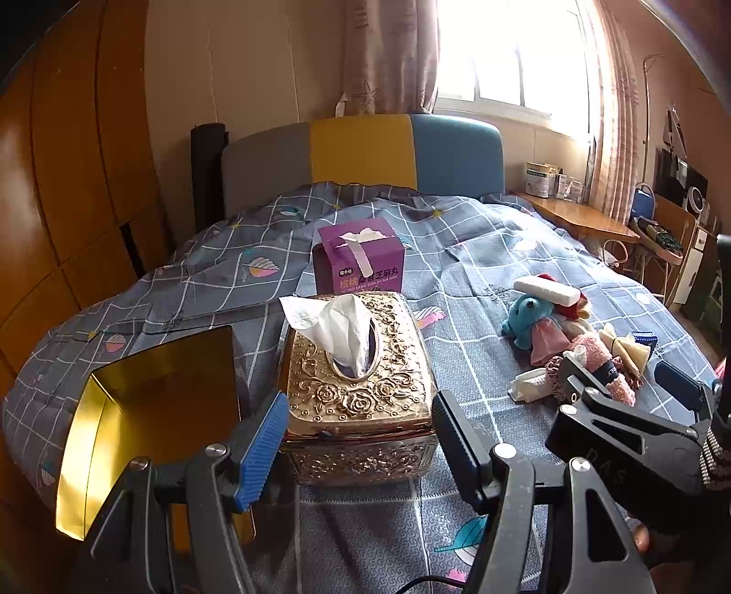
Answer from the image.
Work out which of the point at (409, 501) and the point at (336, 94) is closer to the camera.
point at (409, 501)
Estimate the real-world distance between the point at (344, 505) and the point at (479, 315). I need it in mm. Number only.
334
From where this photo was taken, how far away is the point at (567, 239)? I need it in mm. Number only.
782
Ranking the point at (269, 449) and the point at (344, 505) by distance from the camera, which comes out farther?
point at (344, 505)
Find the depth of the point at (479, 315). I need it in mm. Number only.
412
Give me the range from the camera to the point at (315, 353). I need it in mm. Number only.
216
